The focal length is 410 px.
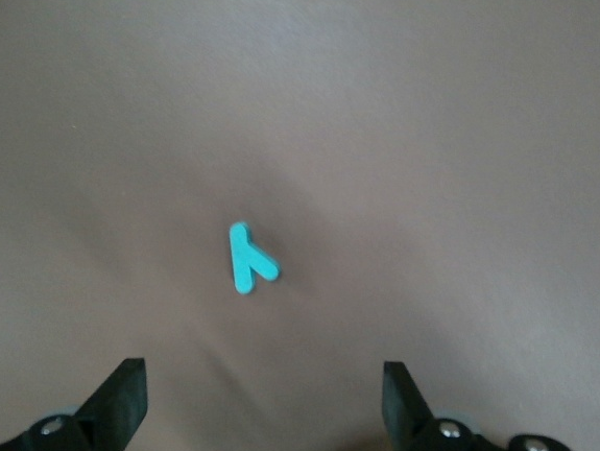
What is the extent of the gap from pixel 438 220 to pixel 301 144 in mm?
78

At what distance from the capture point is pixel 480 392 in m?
0.21

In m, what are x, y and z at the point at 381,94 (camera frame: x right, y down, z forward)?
(0.039, -0.063, 0.195)

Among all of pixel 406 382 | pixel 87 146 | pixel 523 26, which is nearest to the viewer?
pixel 406 382

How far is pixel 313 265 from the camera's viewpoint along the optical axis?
0.21 meters

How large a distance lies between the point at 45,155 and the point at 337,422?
0.695ft

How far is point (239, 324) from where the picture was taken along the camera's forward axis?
0.21 m

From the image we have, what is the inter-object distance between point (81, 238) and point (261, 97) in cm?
12.2

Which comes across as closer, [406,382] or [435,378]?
[406,382]

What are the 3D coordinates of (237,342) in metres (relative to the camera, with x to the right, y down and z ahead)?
(-0.034, 0.063, 0.217)

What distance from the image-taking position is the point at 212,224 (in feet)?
0.69

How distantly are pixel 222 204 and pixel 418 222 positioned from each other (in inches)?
3.92

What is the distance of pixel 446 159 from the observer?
0.20m

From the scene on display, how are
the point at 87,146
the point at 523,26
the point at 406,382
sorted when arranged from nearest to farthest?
the point at 406,382
the point at 523,26
the point at 87,146

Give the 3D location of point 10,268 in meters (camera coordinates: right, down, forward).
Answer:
(-0.160, 0.024, 0.220)

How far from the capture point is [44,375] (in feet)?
0.75

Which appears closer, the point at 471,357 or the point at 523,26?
the point at 523,26

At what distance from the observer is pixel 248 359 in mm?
218

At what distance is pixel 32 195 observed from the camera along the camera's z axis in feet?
0.70

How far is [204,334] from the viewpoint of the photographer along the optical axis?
0.22 metres

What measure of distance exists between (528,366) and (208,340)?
0.17 metres

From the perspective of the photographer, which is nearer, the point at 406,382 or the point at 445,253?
the point at 406,382

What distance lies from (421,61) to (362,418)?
186mm
